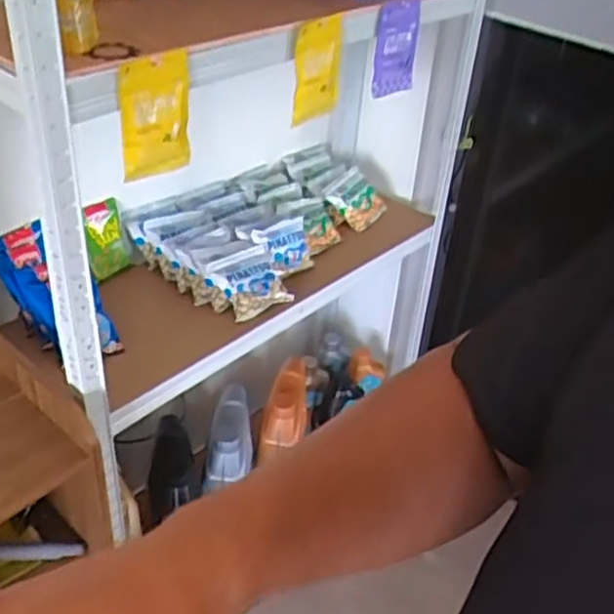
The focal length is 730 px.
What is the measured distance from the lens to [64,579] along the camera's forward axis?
0.28 meters

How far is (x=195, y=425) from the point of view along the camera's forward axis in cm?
169.4

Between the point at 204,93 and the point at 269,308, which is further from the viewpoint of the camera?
the point at 269,308

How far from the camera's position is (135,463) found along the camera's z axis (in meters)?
1.61

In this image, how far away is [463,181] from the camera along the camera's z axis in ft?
5.31

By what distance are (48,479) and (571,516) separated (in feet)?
2.60

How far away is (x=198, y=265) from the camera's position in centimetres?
142.0

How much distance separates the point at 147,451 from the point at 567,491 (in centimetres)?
146.7

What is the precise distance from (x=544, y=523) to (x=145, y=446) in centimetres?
145.4

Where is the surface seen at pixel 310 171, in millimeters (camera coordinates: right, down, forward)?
(9, -307, 1642)

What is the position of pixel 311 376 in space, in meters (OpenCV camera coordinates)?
(0.012, 0.173, 1.823)

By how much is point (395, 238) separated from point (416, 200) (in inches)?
4.29

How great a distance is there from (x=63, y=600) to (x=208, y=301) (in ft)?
4.09

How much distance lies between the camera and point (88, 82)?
899 millimetres

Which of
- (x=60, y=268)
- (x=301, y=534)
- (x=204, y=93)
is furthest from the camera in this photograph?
(x=204, y=93)

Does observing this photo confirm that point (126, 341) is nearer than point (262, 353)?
Yes

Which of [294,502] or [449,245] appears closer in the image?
[294,502]

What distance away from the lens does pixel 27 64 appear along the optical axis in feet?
2.51

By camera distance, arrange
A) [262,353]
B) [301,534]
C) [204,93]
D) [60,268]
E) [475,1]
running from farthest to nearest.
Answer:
1. [262,353]
2. [475,1]
3. [204,93]
4. [60,268]
5. [301,534]

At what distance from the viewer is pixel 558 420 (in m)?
0.30

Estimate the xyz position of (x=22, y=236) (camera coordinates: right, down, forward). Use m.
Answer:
(-0.453, -0.112, 1.156)

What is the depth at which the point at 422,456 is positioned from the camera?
39.3 cm

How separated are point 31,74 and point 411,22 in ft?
2.10
